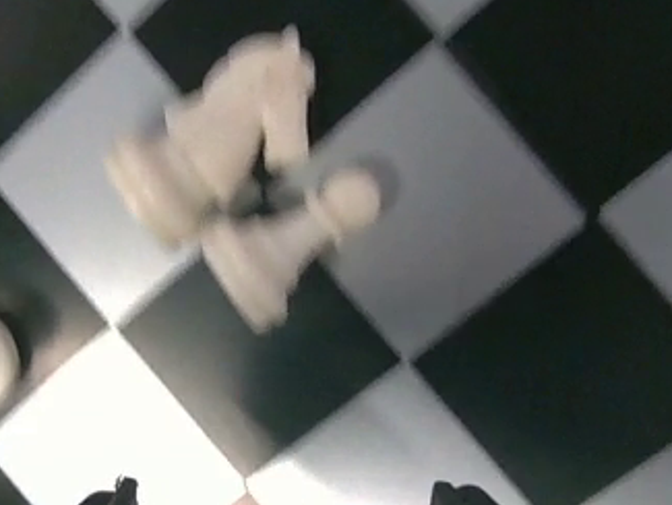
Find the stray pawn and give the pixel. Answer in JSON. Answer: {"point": [280, 245]}
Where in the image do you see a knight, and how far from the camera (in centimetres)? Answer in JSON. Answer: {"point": [224, 131], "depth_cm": 10.7}
